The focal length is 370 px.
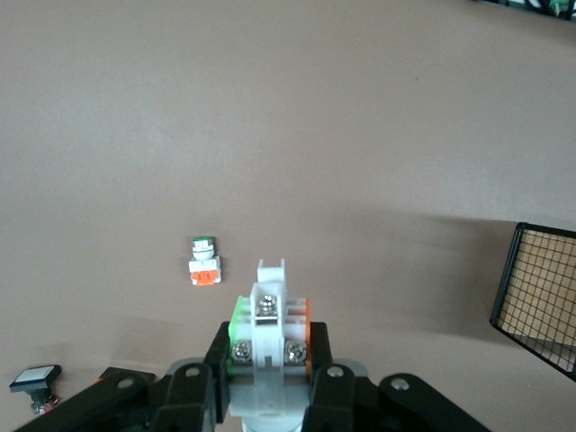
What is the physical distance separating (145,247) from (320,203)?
0.821 feet

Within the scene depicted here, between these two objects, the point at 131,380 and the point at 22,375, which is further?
the point at 22,375

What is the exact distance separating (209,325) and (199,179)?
0.679 feet

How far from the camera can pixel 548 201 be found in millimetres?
519

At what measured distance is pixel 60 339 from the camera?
0.525m

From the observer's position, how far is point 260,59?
491mm

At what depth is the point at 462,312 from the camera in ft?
1.752

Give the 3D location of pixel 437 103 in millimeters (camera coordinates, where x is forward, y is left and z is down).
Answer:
(502, -205, -155)

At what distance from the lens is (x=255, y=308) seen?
0.429 feet

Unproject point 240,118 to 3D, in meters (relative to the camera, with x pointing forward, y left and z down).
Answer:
(0.499, 0.063, -0.131)

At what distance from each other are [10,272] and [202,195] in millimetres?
286

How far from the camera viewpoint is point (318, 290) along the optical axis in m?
0.526

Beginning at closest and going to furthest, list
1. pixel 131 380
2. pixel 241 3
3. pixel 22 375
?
1. pixel 131 380
2. pixel 241 3
3. pixel 22 375

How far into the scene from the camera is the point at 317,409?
0.092m

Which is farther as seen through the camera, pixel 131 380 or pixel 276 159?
pixel 276 159

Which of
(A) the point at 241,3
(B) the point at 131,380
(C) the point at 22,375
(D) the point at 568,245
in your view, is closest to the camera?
(B) the point at 131,380

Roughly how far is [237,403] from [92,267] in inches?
18.04

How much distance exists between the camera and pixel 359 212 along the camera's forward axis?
0.515m

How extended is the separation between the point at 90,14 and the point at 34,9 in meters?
0.069

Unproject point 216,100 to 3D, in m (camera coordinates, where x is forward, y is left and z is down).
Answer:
(0.495, 0.096, -0.154)

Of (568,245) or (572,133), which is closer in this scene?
(568,245)

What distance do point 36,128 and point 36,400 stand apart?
0.372 meters

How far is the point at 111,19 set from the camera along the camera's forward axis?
48.2 centimetres
